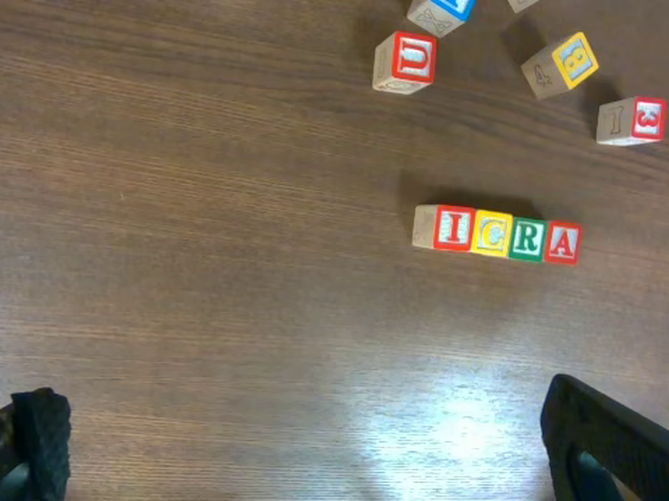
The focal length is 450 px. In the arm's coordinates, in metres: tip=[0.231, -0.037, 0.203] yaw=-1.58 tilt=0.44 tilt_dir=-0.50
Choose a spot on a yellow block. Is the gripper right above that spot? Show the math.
Yellow block: pixel (574, 56)
Going straight down, the gripper lands at: (219, 278)
Offset right in the image ≈ 0.245 m
Offset up in the image ≈ 0.159 m
Image right, in the arm's axes = (cos(yaw), sin(yaw)) = (cos(-1.58), sin(-1.58)) = (-0.009, -1.000)
Image up, in the arm's axes = (-sin(yaw), cos(yaw)) = (1.000, -0.009)
Move = offset right * image right + offset up * image up = 0.245 * (-0.009, -1.000) + 0.159 * (1.000, -0.009) = (0.157, -0.246) m
Target = tip + move = (0.231, -0.037) + (0.157, -0.246) = (0.388, -0.283) m
Distance to move = sqrt(0.157^2 + (-0.246)^2) = 0.292 m
Lined up (within 0.02 m)? 0.292 >= 0.02, so no
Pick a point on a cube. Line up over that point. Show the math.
Cube: pixel (630, 117)
Going straight down, the gripper lands at: (219, 278)
Offset right in the image ≈ 0.301 m
Offset up in the image ≈ 0.121 m
Image right, in the arm's axes = (cos(yaw), sin(yaw)) = (cos(-1.58), sin(-1.58)) = (-0.009, -1.000)
Image up, in the arm's axes = (-sin(yaw), cos(yaw)) = (1.000, -0.009)
Move = offset right * image right + offset up * image up = 0.301 * (-0.009, -1.000) + 0.121 * (1.000, -0.009) = (0.118, -0.302) m
Target = tip + move = (0.231, -0.037) + (0.118, -0.302) = (0.349, -0.339) m
Distance to move = sqrt(0.118^2 + (-0.302)^2) = 0.324 m
Lined up before moving (within 0.02 m)? 0.324 >= 0.02, so no
